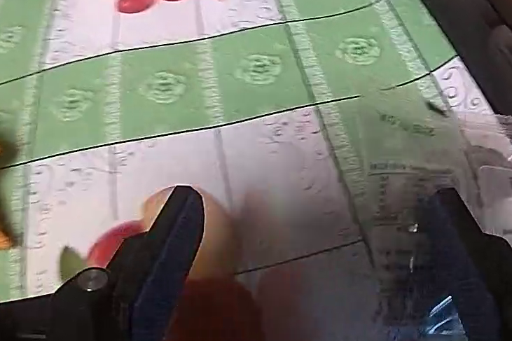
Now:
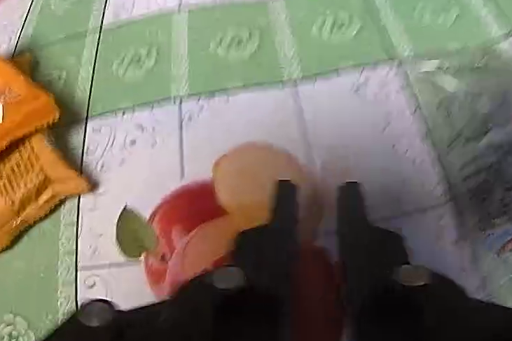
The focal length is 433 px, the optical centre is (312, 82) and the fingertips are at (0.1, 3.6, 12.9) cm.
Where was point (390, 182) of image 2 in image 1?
[302, 223]
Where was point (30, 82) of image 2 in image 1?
out of view
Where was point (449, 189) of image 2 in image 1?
[359, 230]
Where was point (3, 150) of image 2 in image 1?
out of view
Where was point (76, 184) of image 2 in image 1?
out of view
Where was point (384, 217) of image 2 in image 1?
[296, 256]
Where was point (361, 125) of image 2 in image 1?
[278, 168]
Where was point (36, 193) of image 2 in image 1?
out of view
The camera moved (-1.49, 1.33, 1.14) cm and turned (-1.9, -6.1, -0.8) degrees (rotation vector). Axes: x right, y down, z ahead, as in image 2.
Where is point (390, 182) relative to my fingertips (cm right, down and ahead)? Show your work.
In image 1: (302, 223)
Lens distortion: small
With the camera's turn undone = (302, 223) rotated by (1.9, 6.1, 0.8) degrees = (346, 208)
Disparity in x = 346 - 390 = -44 px
Pixels from centre = 346 - 312 = 34 px
Depth = (focal length · move right - pixels from centre · move ahead) / disparity = (433 · (-1.49) - 34 · 1.14) / (-44) = (-645.17 - 38.76) / (-44) = -683.93 / (-44) = 15.5 cm
Right of the camera ≈ 2.9 cm
Down from the camera ≈ 3.7 cm
Offset = (right, down, depth) - fingertips = (2.9, 3.7, 15.5) - (0.1, 3.6, 12.9) = (2.8, 0.1, 2.6) cm
Between the fingers? no
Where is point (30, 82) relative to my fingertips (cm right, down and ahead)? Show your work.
In image 1: out of view, so can't triangulate
Estimated depth ≈ 15.4 cm
Right of the camera ≈ -11.9 cm
Down from the camera ≈ 0.0 cm
Offset = (right, down, depth) - fingertips = (-11.9, 0.0, 15.4) - (0.1, 3.6, 12.9) = (-12.0, -3.6, 2.5) cm
Between the fingers? no
